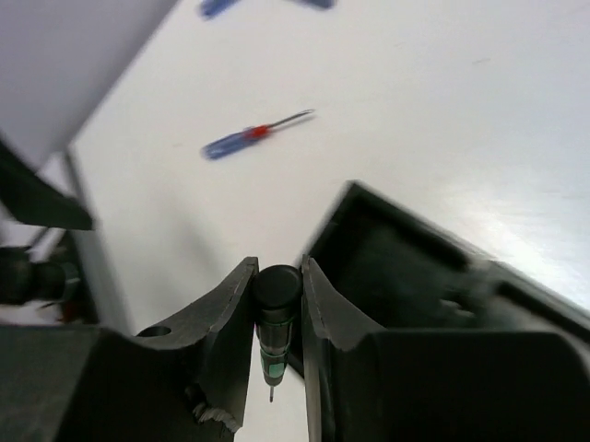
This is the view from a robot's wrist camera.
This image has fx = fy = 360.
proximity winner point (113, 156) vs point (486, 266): point (486, 266)
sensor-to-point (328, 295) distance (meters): 0.101
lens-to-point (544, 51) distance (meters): 0.316
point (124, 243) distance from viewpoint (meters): 0.561
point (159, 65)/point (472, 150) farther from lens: point (159, 65)
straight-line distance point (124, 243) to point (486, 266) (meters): 0.510
